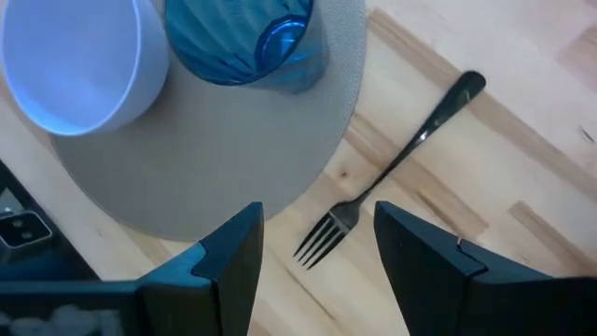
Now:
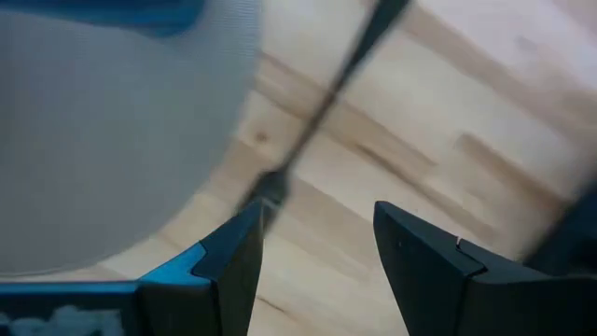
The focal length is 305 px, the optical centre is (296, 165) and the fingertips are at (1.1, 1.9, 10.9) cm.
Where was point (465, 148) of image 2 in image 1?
[517, 215]
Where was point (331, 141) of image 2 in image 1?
[397, 187]
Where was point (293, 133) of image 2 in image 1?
[368, 175]
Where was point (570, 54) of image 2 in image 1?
out of view
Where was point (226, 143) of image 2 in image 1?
[315, 172]
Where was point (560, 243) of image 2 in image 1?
out of view
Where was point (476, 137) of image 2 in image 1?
[528, 207]
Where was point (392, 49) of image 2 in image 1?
[460, 125]
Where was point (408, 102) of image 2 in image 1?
[468, 168]
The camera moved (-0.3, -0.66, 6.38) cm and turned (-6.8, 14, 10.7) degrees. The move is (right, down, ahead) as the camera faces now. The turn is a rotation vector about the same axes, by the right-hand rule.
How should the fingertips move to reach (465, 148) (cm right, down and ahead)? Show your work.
In image 1: (517, 215)
Lens distortion: small
Without the rotation = (517, 215) rotated by (6.8, -14, -10.7) degrees = (420, 145)
Disparity in x = 420 - 465 = -45 px
Pixels from centre = 420 - 296 = 124 px
Depth = (focal length · move right - pixels from centre · move ahead) / disparity = (305 · (-0.3) - 124 · 6.38) / (-45) = (-91.5 - 791.12) / (-45) = -882.62 / (-45) = 19.6 cm
Right of the camera = (x - centre x) · depth / focal length = (465 - 296) · 19.6 / 305 = 10.9 cm
Down from the camera = (y - centre y) · depth / focal length = (148 - 165) · 19.6 / 305 = -1.1 cm
From the fingertips = (right, down, depth) - fingertips = (10.9, -1.1, 19.6) - (1.1, 1.9, 10.9) = (9.8, -3.0, 8.7) cm
Between the fingers? no
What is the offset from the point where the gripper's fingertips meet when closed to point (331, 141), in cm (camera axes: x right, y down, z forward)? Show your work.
In image 1: (397, 187)
Lens distortion: small, but there's too little parallax to triangulate reliably
Depth ≈ 20.0 cm
Right of the camera = (x - centre x) · depth / focal length = (331 - 296) · 20.0 / 305 = 2.3 cm
Down from the camera = (y - centre y) · depth / focal length = (141 - 165) · 20.0 / 305 = -1.6 cm
From the fingertips = (right, down, depth) - fingertips = (2.3, -1.6, 20.0) - (1.1, 1.9, 10.9) = (1.2, -3.5, 9.1) cm
Between the fingers? no
